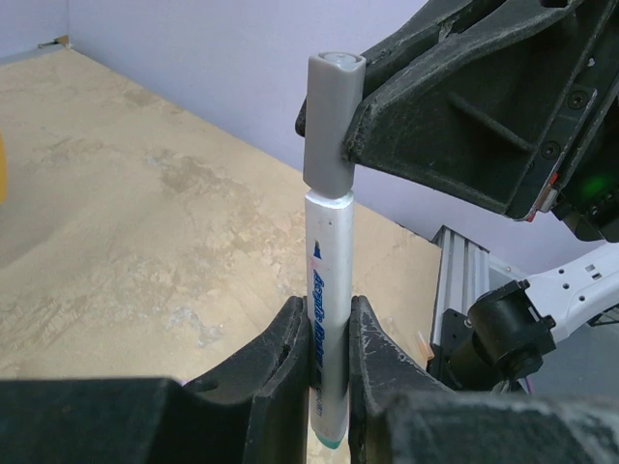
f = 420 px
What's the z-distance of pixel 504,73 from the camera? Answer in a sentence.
That's 121 mm.
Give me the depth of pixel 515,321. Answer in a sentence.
Pixel 515,321 sits about 404 mm away.
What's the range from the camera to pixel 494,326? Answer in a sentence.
Its depth is about 414 mm.
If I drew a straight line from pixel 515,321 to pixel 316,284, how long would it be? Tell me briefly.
Somewhere around 369 mm.
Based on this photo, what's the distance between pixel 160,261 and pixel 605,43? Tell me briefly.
roughly 453 mm
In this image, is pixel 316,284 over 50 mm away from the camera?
Yes.
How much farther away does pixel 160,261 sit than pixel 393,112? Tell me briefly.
389 mm farther.
